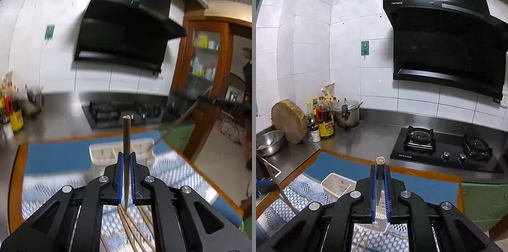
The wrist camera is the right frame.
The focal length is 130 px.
The segment joining the pot at column 347, row 114 and the checked cloth at column 385, row 245 has a length of 80 cm.
In this image, the depth of the steel bowl at column 268, row 142 is roughly 71 cm.
The round chopping board at column 289, row 121 lies at roughly 71 cm from the camera.
Taking the white holder at column 337, row 186 as the reference, the pot at column 347, row 114 is farther away by 54 cm.
The Euclidean distance from the blue mat at column 413, row 185 to pixel column 334, row 137 measures 64 cm.
Between the white holder at column 337, row 186 and the steel bowl at column 268, row 142, the distance is 80 cm.
The blue mat at column 413, row 185 sits 47 cm from the camera.
